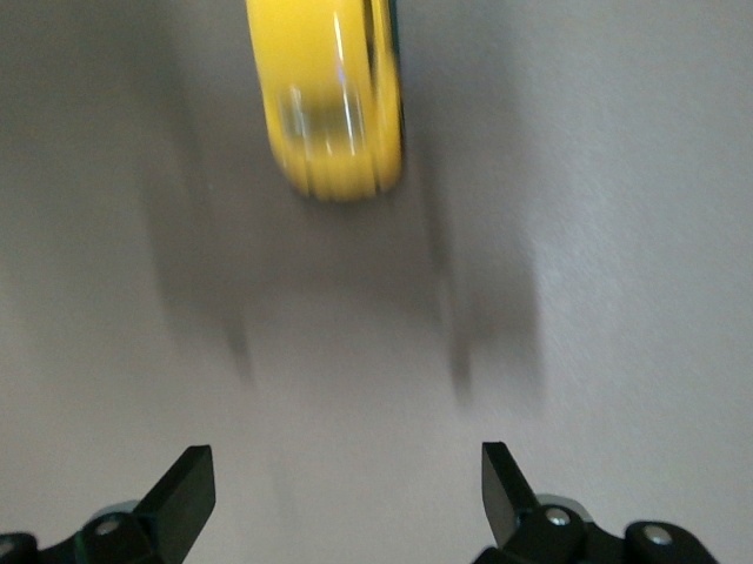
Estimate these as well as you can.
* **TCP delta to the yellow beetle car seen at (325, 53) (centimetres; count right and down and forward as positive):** -1, -13, -2
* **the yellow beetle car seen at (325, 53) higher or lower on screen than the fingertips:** higher
